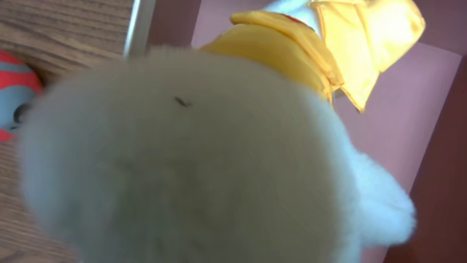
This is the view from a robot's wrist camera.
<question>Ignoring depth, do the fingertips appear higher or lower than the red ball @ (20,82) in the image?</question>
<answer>In the image, the fingertips appear lower than the red ball @ (20,82).</answer>
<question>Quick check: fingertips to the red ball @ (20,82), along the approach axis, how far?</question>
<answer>It's 2.3 in.</answer>
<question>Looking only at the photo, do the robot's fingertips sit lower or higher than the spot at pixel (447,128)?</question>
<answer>In the photo, the robot's fingertips appear lower than the spot at pixel (447,128).</answer>
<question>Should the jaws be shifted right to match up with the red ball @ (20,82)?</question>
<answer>no</answer>
